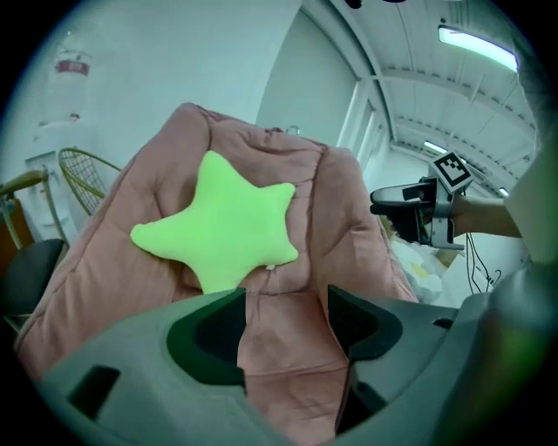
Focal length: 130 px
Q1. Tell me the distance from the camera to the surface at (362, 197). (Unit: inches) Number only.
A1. 14

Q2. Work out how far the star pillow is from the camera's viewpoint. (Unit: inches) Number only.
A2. 9

